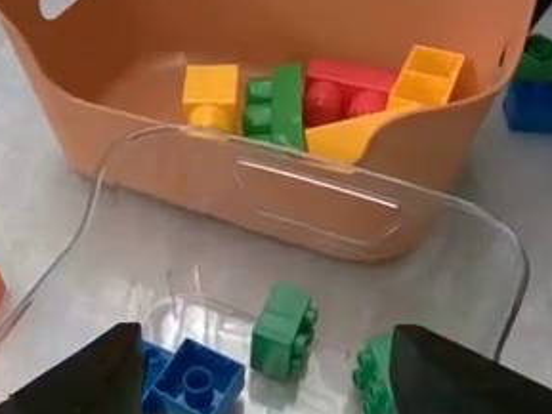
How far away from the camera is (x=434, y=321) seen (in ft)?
1.109

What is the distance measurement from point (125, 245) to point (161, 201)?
0.137ft

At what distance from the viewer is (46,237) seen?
0.366m

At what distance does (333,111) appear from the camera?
442 millimetres

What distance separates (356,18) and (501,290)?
20.7cm

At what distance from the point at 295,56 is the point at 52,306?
0.260 meters

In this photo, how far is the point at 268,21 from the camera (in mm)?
467

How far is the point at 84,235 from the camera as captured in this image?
368mm

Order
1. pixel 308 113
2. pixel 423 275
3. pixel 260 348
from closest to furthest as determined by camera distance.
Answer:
pixel 260 348
pixel 423 275
pixel 308 113

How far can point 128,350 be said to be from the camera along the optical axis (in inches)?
3.51

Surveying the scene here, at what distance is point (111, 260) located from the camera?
355 millimetres

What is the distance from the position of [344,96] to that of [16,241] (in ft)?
0.787

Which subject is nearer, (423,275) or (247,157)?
(247,157)

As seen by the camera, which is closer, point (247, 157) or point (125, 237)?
point (247, 157)

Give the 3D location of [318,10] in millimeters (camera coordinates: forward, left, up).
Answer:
(450, -27, 137)

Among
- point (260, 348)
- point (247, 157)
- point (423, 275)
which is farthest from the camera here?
point (423, 275)

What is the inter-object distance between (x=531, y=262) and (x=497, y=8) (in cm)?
14.8

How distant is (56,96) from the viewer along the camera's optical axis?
339 millimetres

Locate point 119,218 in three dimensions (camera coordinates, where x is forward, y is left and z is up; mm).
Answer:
(379, 99, -7)

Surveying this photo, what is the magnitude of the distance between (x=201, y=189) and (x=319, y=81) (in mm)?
135

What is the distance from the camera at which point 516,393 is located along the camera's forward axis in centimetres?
8.0

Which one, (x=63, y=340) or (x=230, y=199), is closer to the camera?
(x=63, y=340)

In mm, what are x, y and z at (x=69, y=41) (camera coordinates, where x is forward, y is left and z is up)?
(415, 142, 114)
